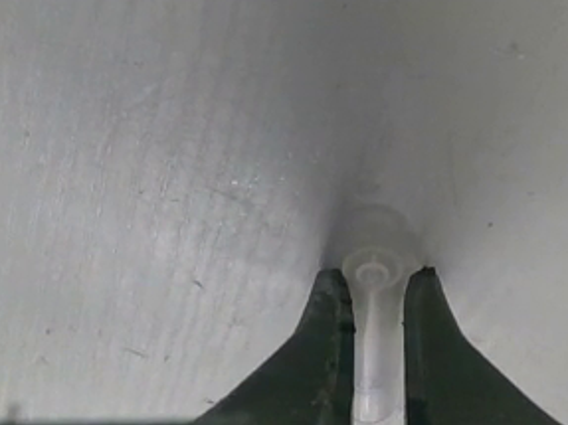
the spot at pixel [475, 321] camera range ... 6.1 inches
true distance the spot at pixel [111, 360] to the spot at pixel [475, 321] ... 3.0 inches
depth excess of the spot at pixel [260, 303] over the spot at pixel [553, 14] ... 1.7 inches
